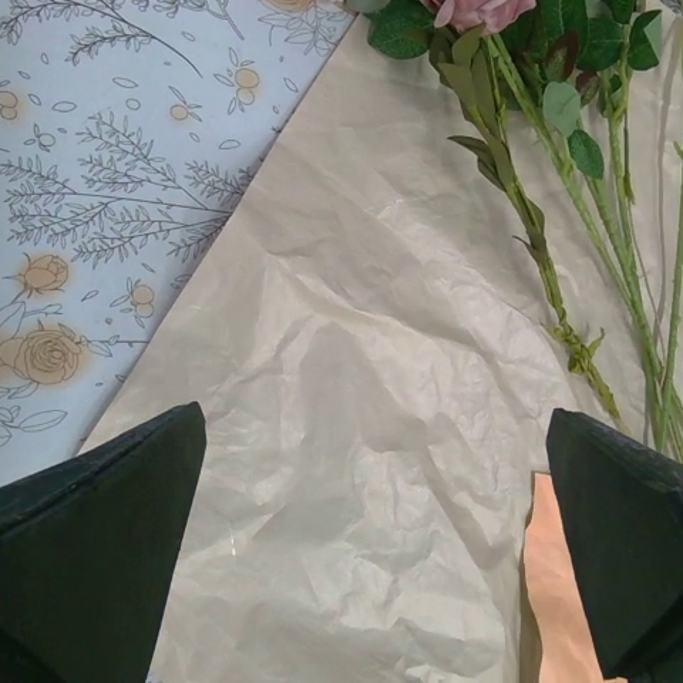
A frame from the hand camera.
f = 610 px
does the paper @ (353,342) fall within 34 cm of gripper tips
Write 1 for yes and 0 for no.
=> 1
